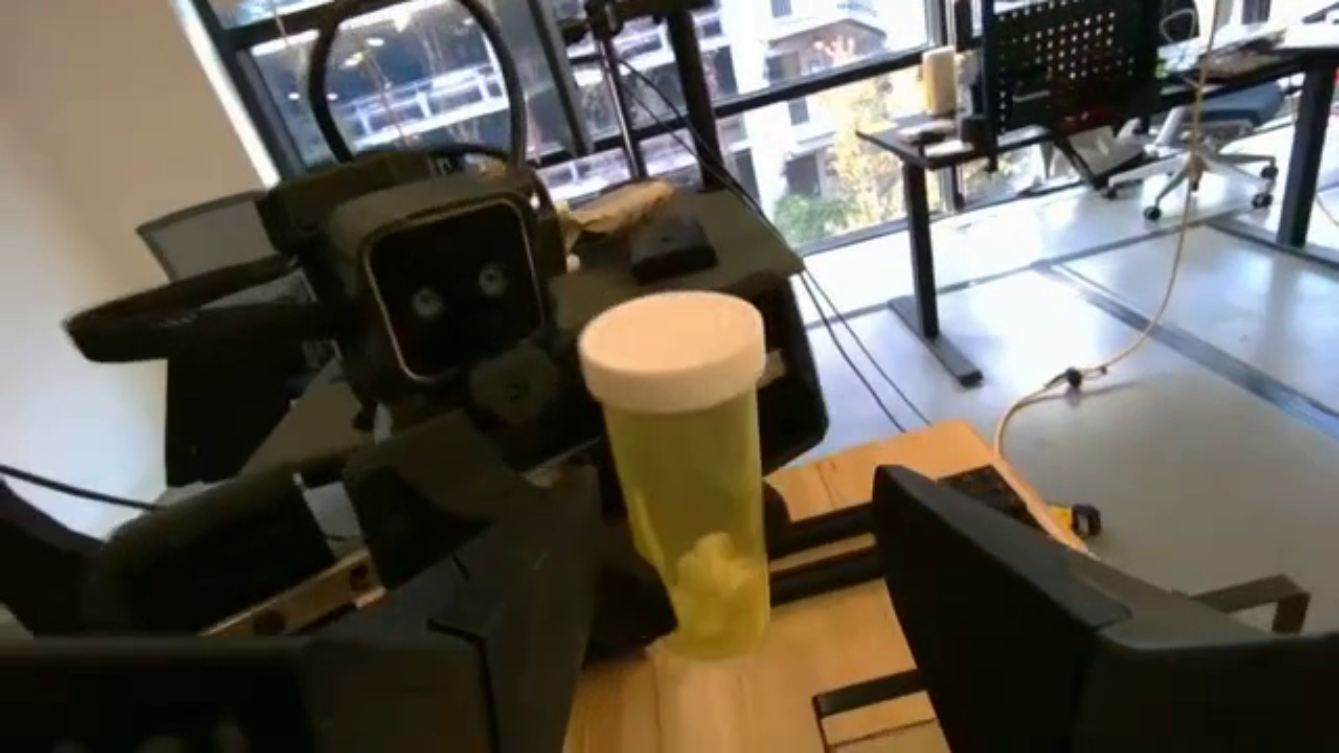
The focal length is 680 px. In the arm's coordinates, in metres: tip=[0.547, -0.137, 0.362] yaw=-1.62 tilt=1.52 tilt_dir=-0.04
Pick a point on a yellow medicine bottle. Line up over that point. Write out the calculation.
Yellow medicine bottle: at (672, 348)
Going straight down, the gripper lands at: (747, 493)
Offset right in the image ≈ -0.006 m
Offset up in the image ≈ -0.001 m
Image right, in the arm's axes = (cos(yaw), sin(yaw)) = (cos(-1.62), sin(-1.62)) = (-0.049, -0.999)
Image up, in the arm's axes = (-sin(yaw), cos(yaw)) = (0.999, -0.049)
Move = offset right · image right + offset up · image up = -0.006 · (-0.049, -0.999) + (-0.001) · (0.999, -0.049) = (-0.001, 0.006) m
New position = tip + move = (0.547, -0.137) + (-0.001, 0.006) = (0.546, -0.131) m
Length of the move = √((-0.001)² + 0.006²) = 0.006 m
Lined up before moving (within 0.02 m)? 0.006 < 0.02, so yes
